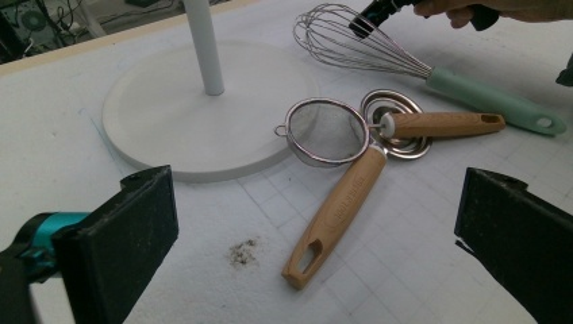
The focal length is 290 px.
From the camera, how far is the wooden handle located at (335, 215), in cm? 19.3
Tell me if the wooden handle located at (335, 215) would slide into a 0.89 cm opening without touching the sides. No.
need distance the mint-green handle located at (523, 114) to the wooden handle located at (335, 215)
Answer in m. 0.225
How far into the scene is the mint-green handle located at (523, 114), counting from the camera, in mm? 275
